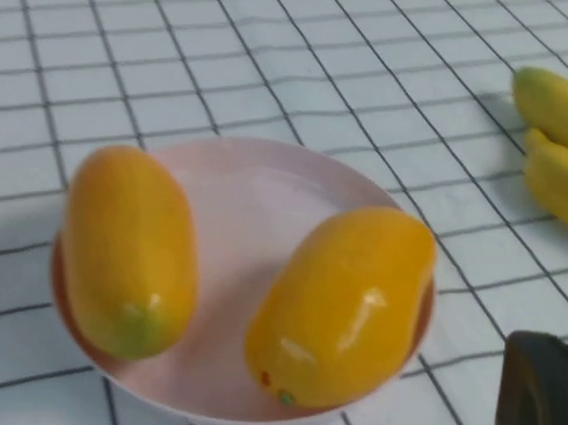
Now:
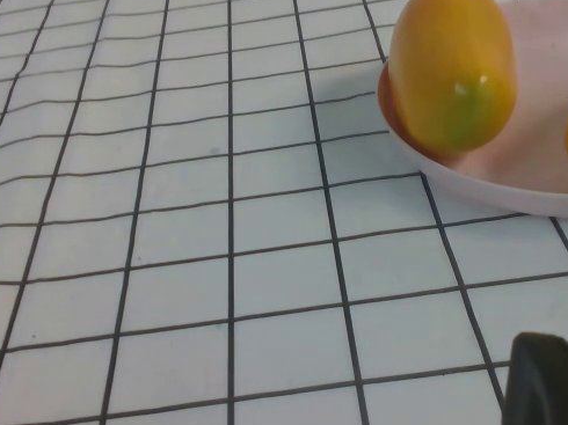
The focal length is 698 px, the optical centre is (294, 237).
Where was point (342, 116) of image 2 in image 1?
[13, 277]
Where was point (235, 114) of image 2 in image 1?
out of view
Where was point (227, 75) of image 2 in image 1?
out of view
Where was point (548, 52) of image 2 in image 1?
[239, 198]
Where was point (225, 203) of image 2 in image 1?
out of view
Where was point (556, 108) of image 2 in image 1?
[244, 275]
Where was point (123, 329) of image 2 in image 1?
out of view
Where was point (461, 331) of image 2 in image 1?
out of view
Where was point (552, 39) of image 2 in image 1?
[243, 182]
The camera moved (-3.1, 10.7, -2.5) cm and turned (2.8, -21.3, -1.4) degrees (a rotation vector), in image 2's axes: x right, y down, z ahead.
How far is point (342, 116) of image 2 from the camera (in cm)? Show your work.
In image 1: (13, 277)
Lens distortion: small
Without the rotation = (13, 277) rotated by (-2.8, 21.3, 1.4) degrees = (285, 304)
Disparity in y = 304 - 116 = 188 px
Pixels from centre = 304 - 237 = 67 px
Depth = (focal length * move down - pixels from centre * move ahead) / disparity = (698 * 10.7 - 67 * (-2.5)) / 188 = (7468.6 - (-167.5)) / 188 = 7636.1 / 188 = 40.6 cm
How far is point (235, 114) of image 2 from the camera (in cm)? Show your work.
In image 1: out of view, so can't triangulate
Depth by eye: about 42.7 cm
